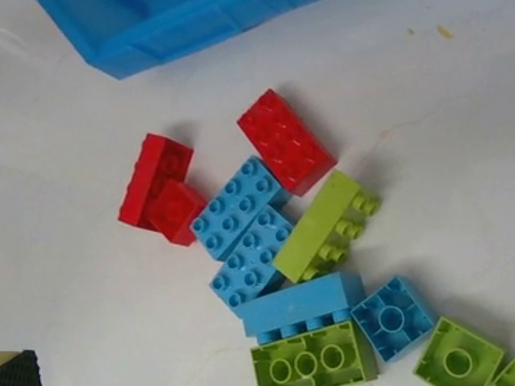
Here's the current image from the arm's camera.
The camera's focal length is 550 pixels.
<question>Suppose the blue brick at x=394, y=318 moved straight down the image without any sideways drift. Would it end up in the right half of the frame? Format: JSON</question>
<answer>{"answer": "yes"}</answer>
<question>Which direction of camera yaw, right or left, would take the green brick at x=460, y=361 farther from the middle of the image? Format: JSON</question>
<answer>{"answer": "left"}</answer>
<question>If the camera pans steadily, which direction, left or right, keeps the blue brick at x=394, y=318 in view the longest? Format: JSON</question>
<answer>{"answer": "right"}</answer>
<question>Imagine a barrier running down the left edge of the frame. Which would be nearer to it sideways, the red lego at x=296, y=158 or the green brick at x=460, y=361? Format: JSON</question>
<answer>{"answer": "the red lego"}</answer>
